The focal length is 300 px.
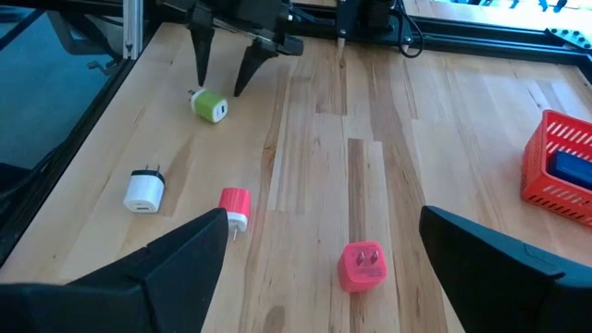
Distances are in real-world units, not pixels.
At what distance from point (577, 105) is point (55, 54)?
89.99 inches

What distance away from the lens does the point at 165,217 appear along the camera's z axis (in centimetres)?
30.6

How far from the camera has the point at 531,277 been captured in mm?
62

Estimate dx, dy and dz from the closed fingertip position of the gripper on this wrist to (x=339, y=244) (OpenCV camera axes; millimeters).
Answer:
(28, 60, 193)

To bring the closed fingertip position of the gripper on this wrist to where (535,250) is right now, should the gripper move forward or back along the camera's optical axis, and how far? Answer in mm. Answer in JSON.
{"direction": "back", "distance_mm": 37}

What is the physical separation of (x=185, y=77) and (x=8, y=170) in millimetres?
230

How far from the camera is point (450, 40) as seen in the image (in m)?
0.511

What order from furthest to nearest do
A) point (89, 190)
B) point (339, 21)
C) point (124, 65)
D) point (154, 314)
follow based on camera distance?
1. point (339, 21)
2. point (124, 65)
3. point (89, 190)
4. point (154, 314)

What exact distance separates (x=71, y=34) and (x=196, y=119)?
1.115 m

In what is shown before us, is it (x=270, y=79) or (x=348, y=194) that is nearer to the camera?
(x=348, y=194)

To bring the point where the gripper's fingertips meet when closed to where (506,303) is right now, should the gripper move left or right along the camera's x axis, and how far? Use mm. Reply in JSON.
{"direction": "right", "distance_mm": 37}

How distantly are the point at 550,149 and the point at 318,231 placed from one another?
0.322m

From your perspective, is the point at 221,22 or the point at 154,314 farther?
the point at 221,22

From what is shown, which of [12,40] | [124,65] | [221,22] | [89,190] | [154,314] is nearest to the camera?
[154,314]

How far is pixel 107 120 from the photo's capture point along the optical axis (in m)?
0.373

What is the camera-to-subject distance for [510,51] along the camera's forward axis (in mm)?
513

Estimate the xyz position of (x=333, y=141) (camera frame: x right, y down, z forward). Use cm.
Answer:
(4.0, -3.2, 38.1)

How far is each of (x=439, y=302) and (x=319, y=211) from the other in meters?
0.142

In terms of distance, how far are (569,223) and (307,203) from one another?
297 millimetres

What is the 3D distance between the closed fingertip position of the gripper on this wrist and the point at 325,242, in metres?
0.202

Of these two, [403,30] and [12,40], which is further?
[12,40]

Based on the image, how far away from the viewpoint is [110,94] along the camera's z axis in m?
0.400

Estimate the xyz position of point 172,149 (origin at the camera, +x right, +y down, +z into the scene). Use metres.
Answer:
(-0.154, -0.021, 0.356)

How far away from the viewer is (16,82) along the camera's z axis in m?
1.544

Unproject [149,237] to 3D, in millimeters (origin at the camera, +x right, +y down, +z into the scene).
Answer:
(-150, 69, 292)

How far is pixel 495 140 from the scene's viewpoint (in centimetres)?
40.3

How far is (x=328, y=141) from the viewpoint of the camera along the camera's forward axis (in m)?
0.381
